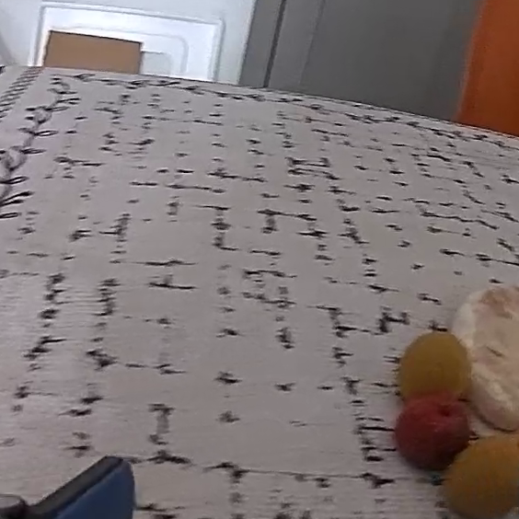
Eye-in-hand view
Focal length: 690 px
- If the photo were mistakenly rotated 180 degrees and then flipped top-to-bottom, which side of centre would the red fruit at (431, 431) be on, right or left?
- Left
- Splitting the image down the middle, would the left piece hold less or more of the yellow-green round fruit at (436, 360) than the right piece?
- Less
